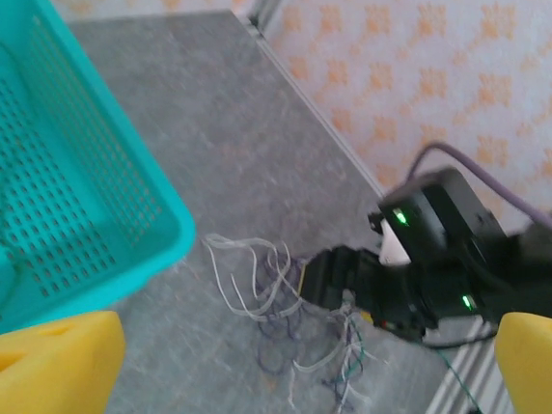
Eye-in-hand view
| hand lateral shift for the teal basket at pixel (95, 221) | left by 22.6 centimeters |
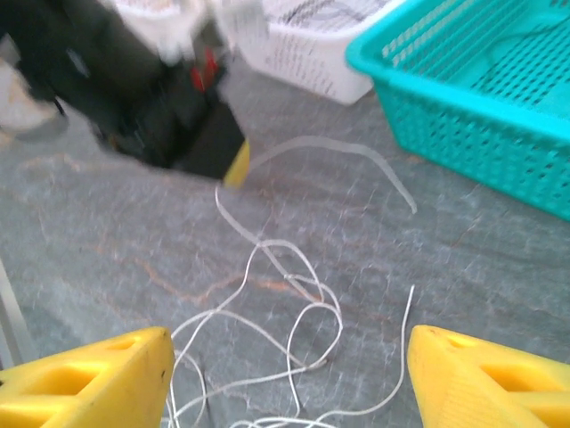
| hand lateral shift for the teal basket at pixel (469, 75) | right by 19.9 centimeters |
